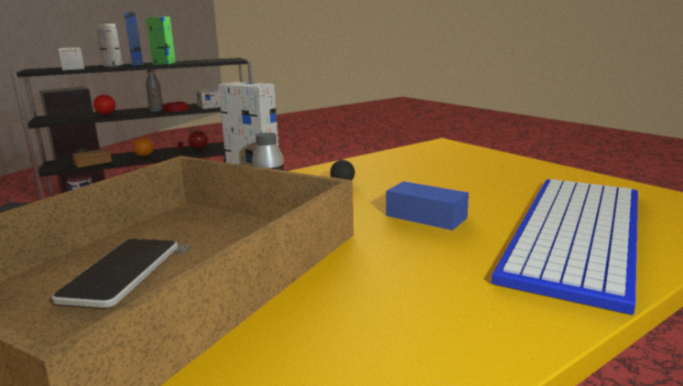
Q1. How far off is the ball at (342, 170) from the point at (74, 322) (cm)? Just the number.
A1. 46.7

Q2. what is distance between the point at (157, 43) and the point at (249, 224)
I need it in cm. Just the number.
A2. 138.5

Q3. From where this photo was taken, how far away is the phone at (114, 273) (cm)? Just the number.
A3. 54.6

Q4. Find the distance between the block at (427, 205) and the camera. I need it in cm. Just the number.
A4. 68.0

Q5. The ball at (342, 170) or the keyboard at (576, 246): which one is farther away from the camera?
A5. ball

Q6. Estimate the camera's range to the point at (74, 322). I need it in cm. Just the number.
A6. 48.0

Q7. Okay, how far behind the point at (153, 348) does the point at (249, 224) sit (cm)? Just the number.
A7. 31.3

